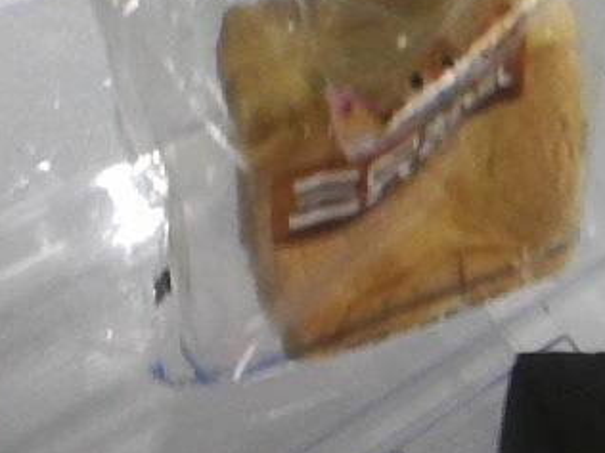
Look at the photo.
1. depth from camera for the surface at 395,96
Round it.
18 cm
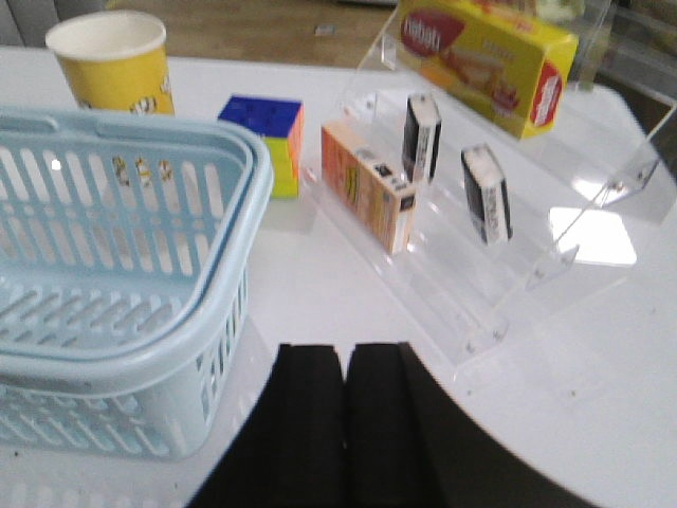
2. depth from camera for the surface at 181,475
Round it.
39 cm
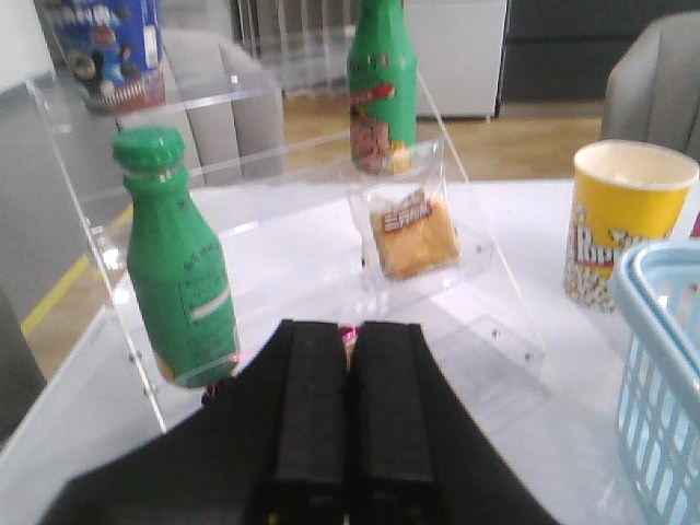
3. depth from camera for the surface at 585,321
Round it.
62 cm
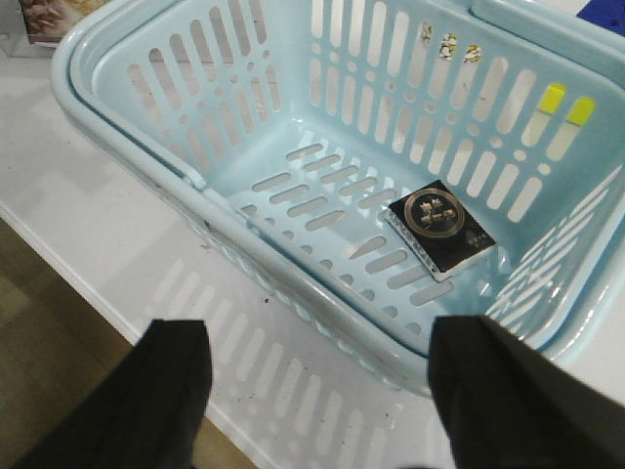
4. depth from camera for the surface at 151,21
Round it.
31 cm
